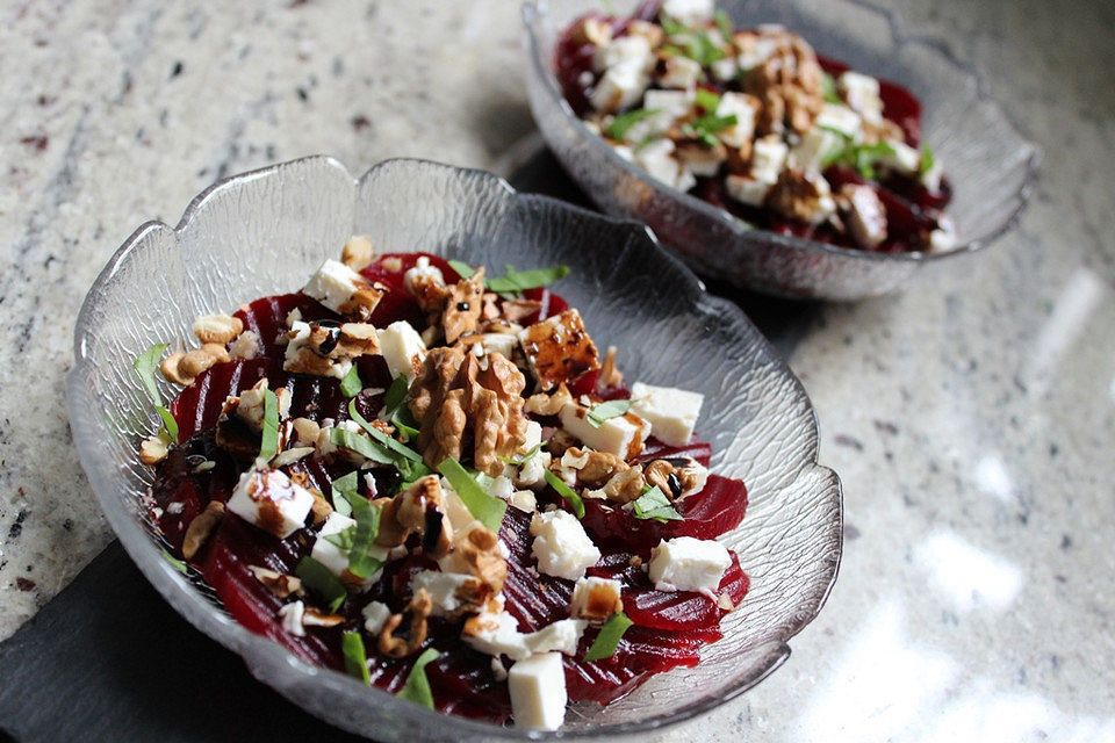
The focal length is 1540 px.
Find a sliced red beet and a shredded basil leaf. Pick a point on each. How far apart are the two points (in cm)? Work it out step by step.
Sliced red beet: pixel (671, 601), depth: about 34.0 cm
Shredded basil leaf: pixel (151, 388), depth: about 34.2 cm
Offset across the image: about 12.4 cm
Depth offset = 34.2 - 34.0 = 0.2 cm
Total distance = sqrt(offset across the image^2 + depth offset^2) = sqrt(12.4^2 + 0.2^2) = 12.4 cm
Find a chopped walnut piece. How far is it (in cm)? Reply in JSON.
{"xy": [468, 409], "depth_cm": 34.5}
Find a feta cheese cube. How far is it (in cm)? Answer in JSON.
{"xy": [609, 431], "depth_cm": 35.9}
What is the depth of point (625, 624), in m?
0.327
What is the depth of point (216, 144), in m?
0.446
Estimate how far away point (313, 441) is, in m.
0.341
